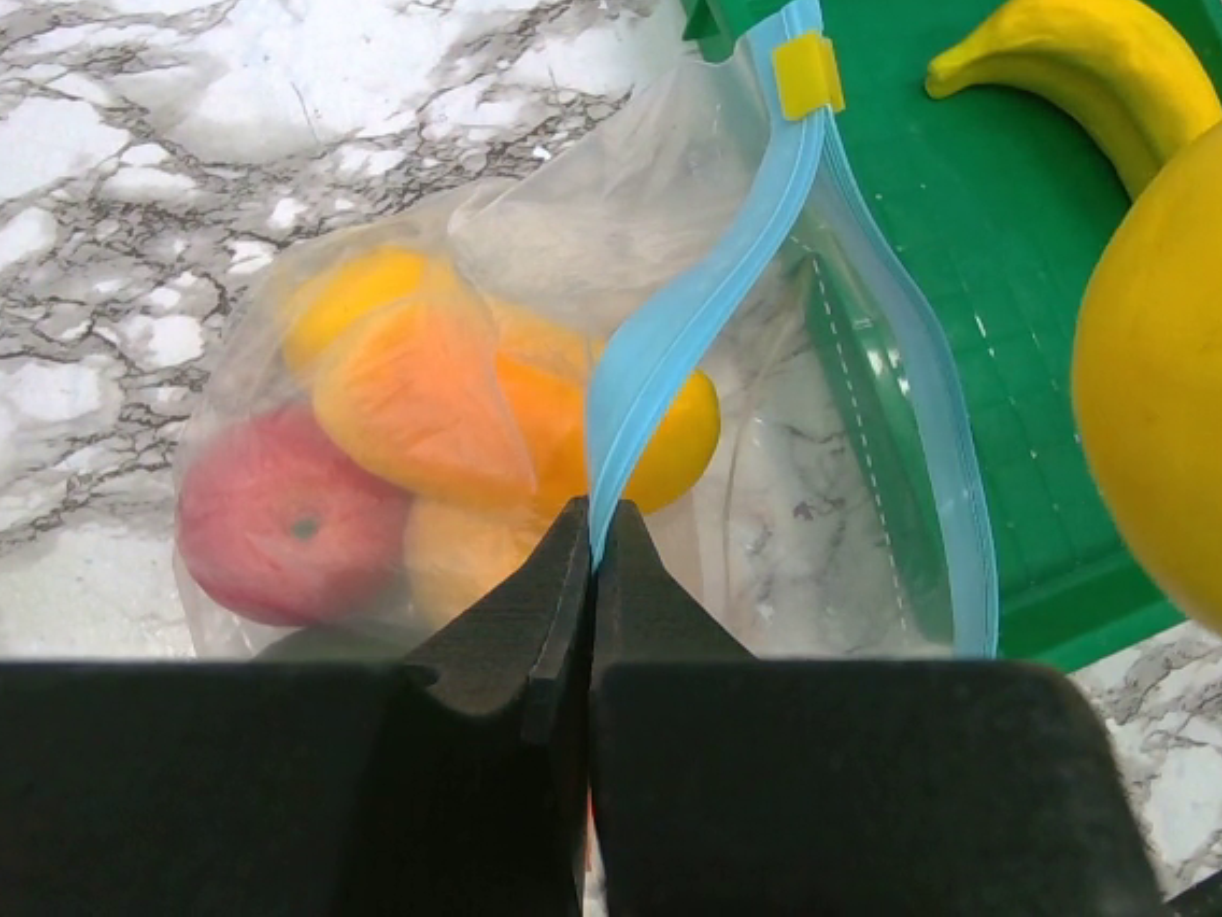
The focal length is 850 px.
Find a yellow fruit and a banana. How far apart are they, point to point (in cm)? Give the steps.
Yellow fruit: pixel (1201, 315), depth ≈ 9.6 cm
Banana: pixel (1087, 46), depth ≈ 38.2 cm
Gap in the image plane ≈ 21.0 cm
Depth gap = 38.2 − 9.6 = 28.6 cm
Distance = √(gap in the image plane² + depth gap²) = √(21.0² + 28.6²) = 35.5 cm
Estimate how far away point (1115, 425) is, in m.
0.106
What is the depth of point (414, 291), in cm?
27.0
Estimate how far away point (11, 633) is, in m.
0.300
